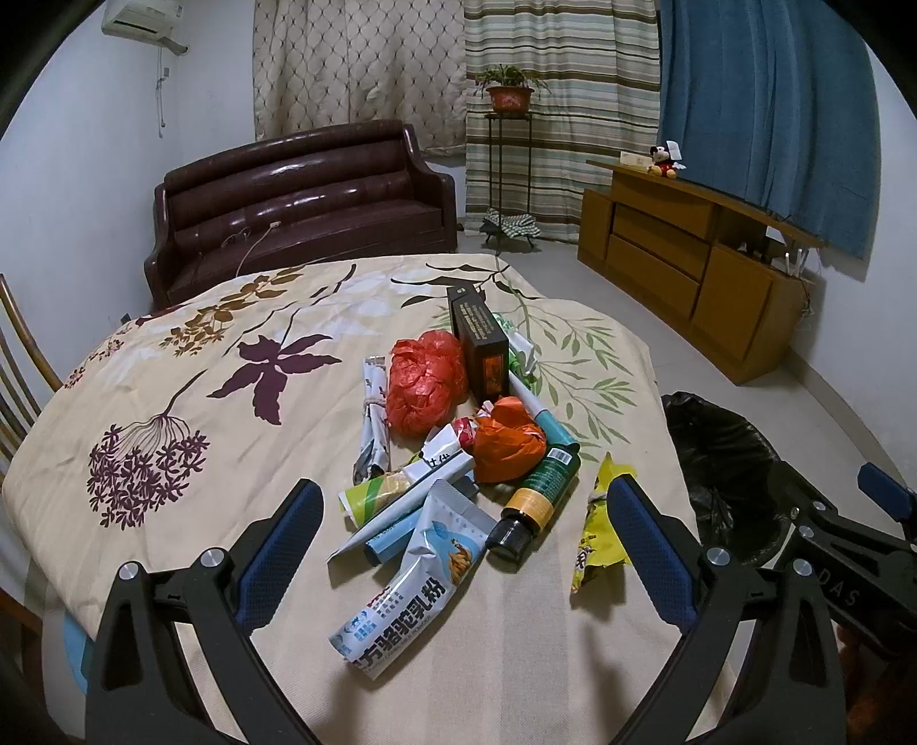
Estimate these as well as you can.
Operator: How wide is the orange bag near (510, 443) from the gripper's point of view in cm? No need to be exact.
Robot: 4
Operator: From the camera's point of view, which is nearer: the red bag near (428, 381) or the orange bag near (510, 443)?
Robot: orange bag
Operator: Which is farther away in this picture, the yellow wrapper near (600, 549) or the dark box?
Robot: dark box
